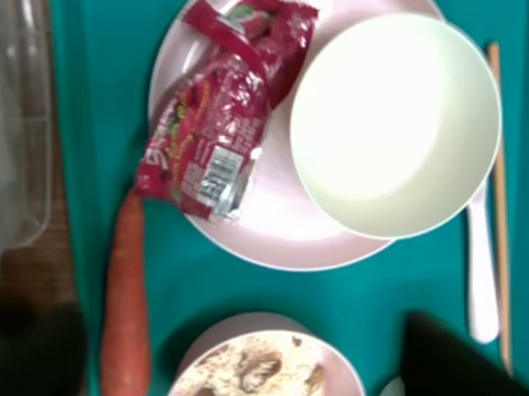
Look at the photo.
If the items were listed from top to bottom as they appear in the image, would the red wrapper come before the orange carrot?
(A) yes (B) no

(A)

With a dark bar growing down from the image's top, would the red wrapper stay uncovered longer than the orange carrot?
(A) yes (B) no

(B)

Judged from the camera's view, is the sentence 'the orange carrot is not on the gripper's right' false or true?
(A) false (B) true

(B)

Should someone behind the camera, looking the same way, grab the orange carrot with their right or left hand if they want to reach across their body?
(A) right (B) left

(A)

